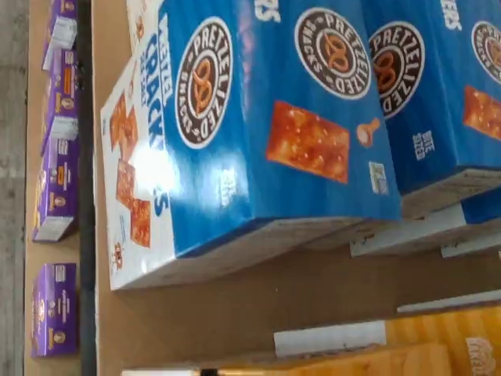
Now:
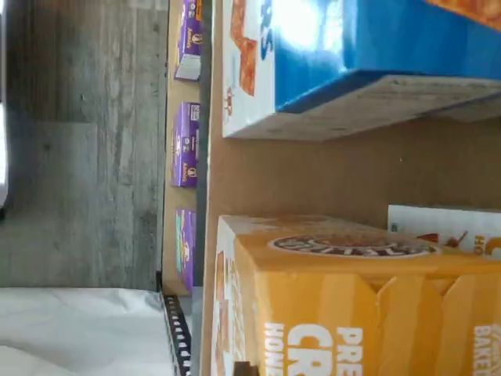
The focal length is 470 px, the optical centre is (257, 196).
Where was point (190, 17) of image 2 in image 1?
[52, 182]
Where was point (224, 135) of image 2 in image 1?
[112, 288]
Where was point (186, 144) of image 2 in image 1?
[52, 307]
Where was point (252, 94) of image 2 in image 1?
[147, 245]
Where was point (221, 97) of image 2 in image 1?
[107, 252]
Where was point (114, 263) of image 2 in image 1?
out of view
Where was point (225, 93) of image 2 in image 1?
[112, 248]
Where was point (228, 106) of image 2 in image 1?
[118, 260]
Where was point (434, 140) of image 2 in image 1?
[301, 269]
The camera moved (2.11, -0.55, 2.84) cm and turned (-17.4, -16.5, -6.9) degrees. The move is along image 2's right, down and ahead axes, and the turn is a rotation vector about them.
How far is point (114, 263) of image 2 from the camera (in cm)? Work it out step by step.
In image 1: out of view, so can't triangulate
Depth ~ 100.9 cm
